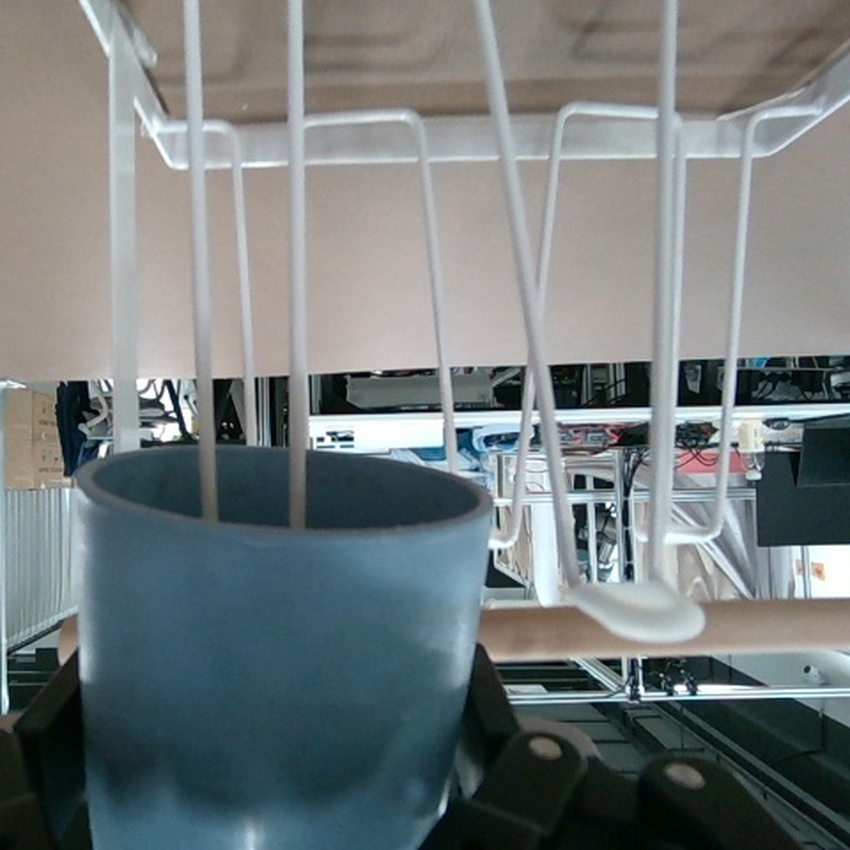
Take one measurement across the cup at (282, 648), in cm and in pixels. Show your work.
Physical size ≈ 6.5 cm
Edge pixels: (82, 648), (473, 648)
Size in the image = 473 - 82 = 391 px
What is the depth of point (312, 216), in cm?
34.6
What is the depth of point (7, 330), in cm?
58.1
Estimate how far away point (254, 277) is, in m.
0.45
